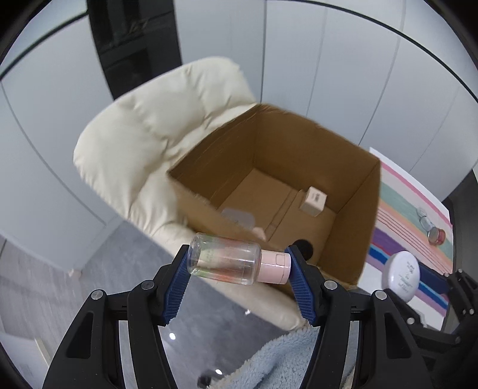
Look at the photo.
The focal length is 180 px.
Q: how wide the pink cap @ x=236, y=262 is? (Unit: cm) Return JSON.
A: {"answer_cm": 2.5}
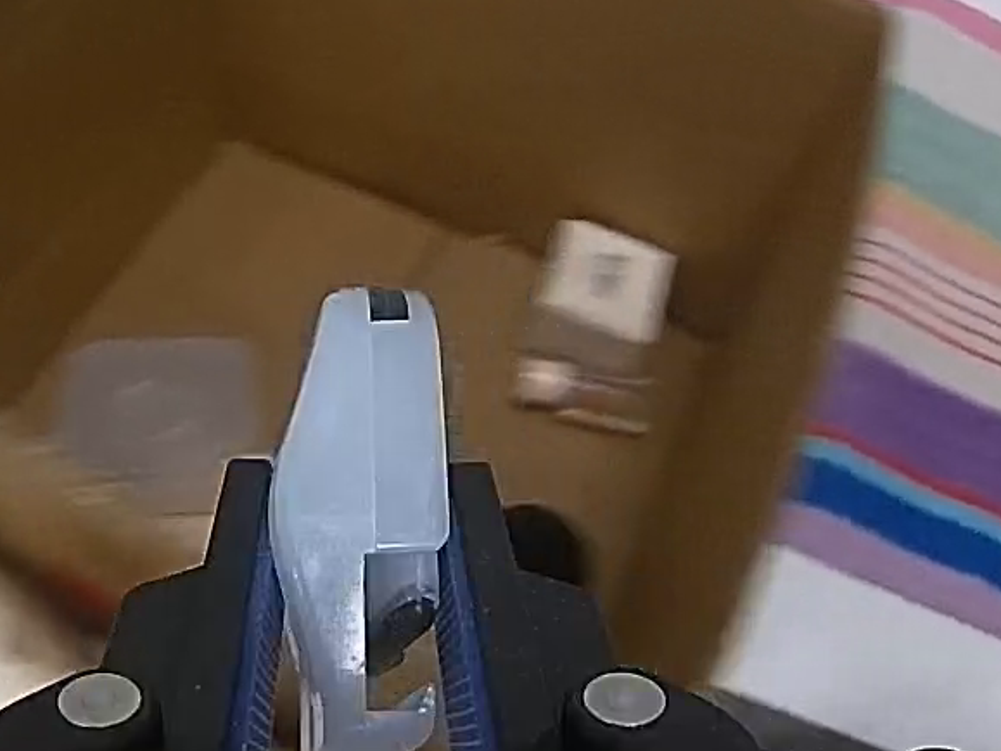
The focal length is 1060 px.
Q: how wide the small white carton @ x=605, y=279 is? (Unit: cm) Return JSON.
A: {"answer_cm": 6.1}
